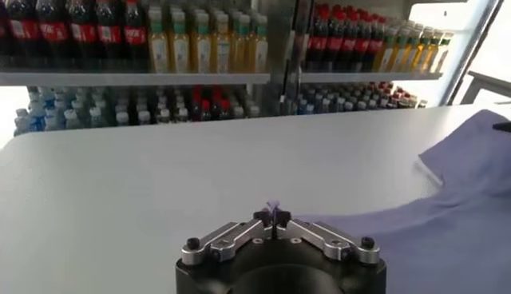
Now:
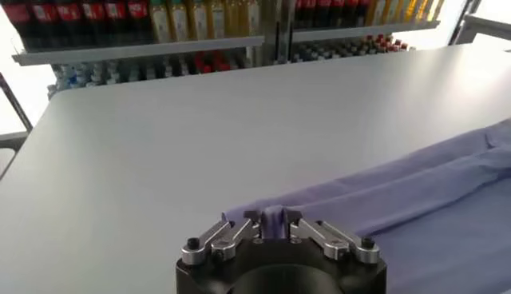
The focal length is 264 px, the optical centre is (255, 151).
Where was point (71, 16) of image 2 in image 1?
[56, 36]
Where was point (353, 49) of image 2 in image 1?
[356, 92]
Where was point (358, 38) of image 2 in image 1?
[361, 83]
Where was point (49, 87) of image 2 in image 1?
[18, 111]
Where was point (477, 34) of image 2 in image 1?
[481, 90]
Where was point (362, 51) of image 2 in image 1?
[366, 96]
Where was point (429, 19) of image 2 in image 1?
[432, 71]
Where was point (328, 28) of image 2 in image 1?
[335, 71]
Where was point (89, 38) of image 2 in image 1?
[75, 61]
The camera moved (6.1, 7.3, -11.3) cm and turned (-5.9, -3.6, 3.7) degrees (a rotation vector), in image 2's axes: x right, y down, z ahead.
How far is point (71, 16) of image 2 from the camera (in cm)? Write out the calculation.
In image 1: (56, 36)
Lens distortion: small
Without the rotation = (56, 36) rotated by (5.9, 3.6, -3.7) degrees = (64, 21)
Disparity in x = 64 - 71 = -7 px, too small to triangulate
Estimated depth ≈ 86.8 cm
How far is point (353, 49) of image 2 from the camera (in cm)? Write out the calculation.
In image 1: (356, 92)
Lens distortion: small
Without the rotation = (356, 92) rotated by (5.9, 3.6, -3.7) degrees = (374, 53)
Disparity in x = 374 - 353 = 21 px
Pixels from centre = 374 - 255 = 119 px
Depth = (focal length * move right - pixels from centre * move ahead) / disparity = (264 * 6.1 - 119 * (-11.3)) / 21 = (1610.4 - (-1344.7)) / 21 = 2955.1 / 21 = 140.7 cm
